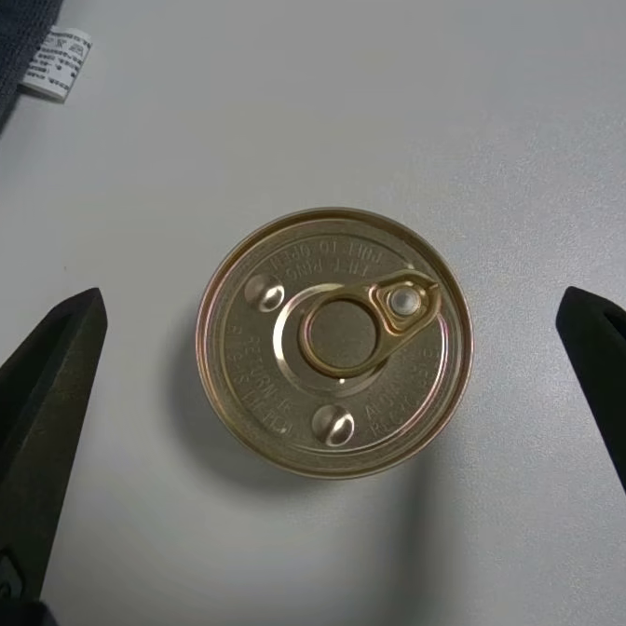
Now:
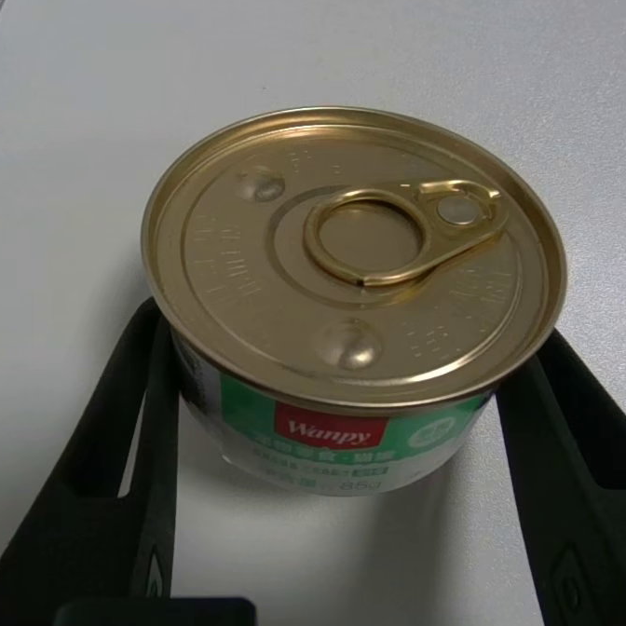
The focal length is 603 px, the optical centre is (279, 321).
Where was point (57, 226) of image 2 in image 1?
[115, 250]
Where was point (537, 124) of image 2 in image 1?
[493, 168]
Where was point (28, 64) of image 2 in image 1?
[94, 126]
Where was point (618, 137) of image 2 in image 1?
[558, 178]
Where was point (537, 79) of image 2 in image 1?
[494, 134]
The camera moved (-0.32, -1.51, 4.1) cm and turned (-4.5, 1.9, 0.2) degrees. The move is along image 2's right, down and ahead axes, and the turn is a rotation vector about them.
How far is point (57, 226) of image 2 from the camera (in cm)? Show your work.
Same point in image 1: (115, 250)
Lens distortion: small
With the camera's turn undone = (115, 250) rotated by (4.5, -1.9, -0.2) degrees = (91, 201)
Parallax in x = 91 - 57 = 34 px
Pixels from centre = 91 - 279 = -188 px
Depth = (focal length * move right - pixels from centre * move ahead) / parallax = (603 * (-0.32) - (-188) * 4.1) / 34 = (-192.96 - (-770.8)) / 34 = 577.84 / 34 = 17.0 cm
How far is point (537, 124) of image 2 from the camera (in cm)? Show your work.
Same point in image 1: (493, 168)
Lens distortion: small
With the camera's turn undone = (493, 168) rotated by (4.5, -1.9, -0.2) degrees = (475, 118)
Parallax in x = 475 - 537 = -62 px
Pixels from centre = 475 - 279 = 196 px
Depth = (focal length * move right - pixels from centre * move ahead) / parallax = (603 * (-0.32) - 196 * 4.1) / (-62) = (-192.96 - 803.6) / (-62) = -996.56 / (-62) = 16.1 cm
